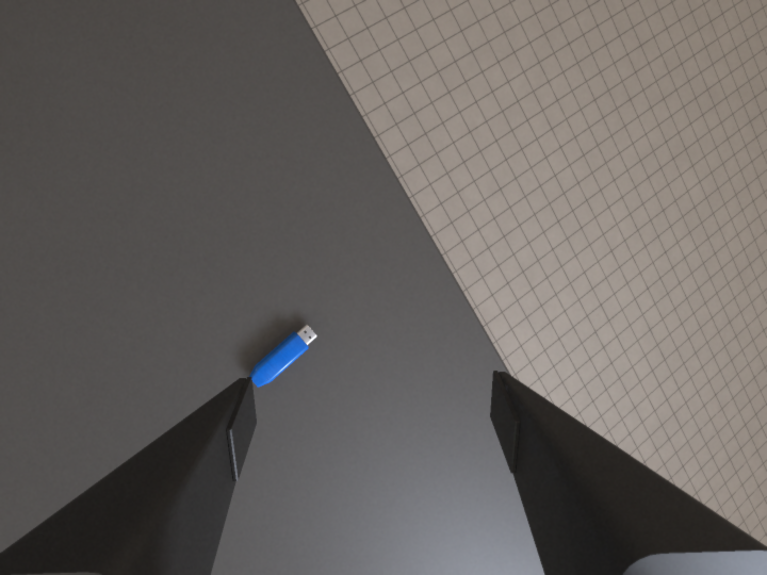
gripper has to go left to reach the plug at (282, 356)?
Yes
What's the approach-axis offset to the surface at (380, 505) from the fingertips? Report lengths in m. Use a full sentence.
The surface at (380, 505) lies ahead of the gripper tips, along the gripper axis, by 0.078 m.
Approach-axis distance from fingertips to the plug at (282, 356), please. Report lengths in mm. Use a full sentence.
The approach-axis offset between the TCP and the plug at (282, 356) is 81 mm.
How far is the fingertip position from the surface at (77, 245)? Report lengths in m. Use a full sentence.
Measured from the fingertips, the surface at (77, 245) is 0.155 m away.
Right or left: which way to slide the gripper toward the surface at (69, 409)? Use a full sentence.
Compared with the jaws, the surface at (69, 409) is off to the left.
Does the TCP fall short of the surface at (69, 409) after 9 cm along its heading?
No
